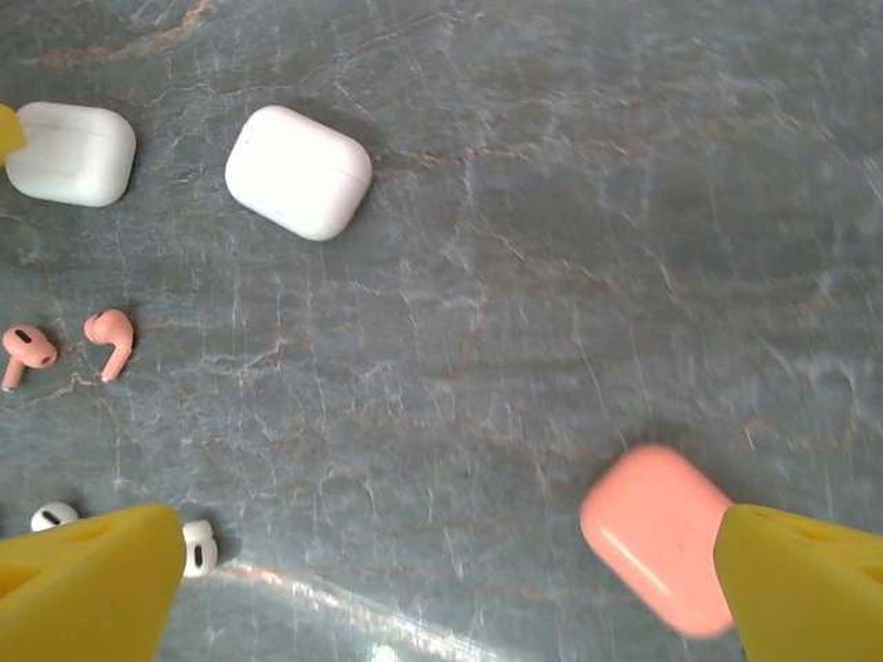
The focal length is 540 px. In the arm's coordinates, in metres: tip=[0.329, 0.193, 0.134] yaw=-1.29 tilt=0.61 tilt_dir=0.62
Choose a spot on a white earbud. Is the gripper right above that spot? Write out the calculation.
White earbud: at (50, 510)
Spot straight below the gripper: (519, 453)
Offset right in the picture ≈ -0.202 m
Offset up in the picture ≈ -0.028 m
Picture right, in the arm's axes = (cos(yaw), sin(yaw)) = (cos(-1.29), sin(-1.29)) = (0.277, -0.961)
Picture up, in the arm's axes = (-sin(yaw), cos(yaw)) = (0.961, 0.277)
Move = offset right × picture right + offset up × picture up = -0.202 × (0.277, -0.961) + (-0.028) × (0.961, 0.277) = (-0.083, 0.186) m
Target = tip + move = (0.329, 0.193) + (-0.083, 0.186) = (0.246, 0.379) m
Distance to move = √((-0.083)² + 0.186²) = 0.204 m
Lined up (within 0.02 m)? 0.204 ≥ 0.02, so no
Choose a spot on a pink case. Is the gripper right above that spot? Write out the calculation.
Pink case: at (651, 516)
Spot straight below the gripper: (519, 453)
Offset right in the picture ≈ 0.045 m
Offset up in the picture ≈ -0.018 m
Picture right, in the arm's axes = (cos(yaw), sin(yaw)) = (cos(-1.29), sin(-1.29)) = (0.277, -0.961)
Picture up, in the arm's axes = (-sin(yaw), cos(yaw)) = (0.961, 0.277)
Move = offset right × picture right + offset up × picture up = 0.045 × (0.277, -0.961) + (-0.018) × (0.961, 0.277) = (-0.005, -0.048) m
Target = tip + move = (0.329, 0.193) + (-0.005, -0.048) = (0.324, 0.145) m
Distance to move = √((-0.005)² + (-0.048)²) = 0.048 m
Lined up (within 0.02 m)? 0.048 ≥ 0.02, so no
